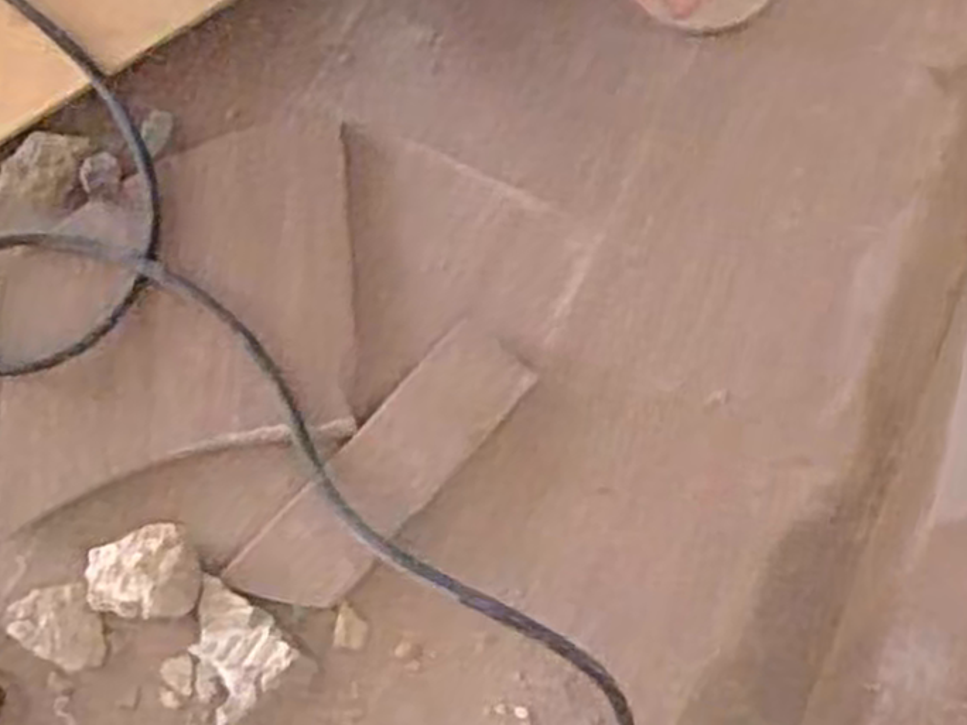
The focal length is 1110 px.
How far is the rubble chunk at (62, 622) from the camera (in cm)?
43.2
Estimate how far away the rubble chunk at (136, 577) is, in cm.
43.6
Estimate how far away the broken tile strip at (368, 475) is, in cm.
45.7
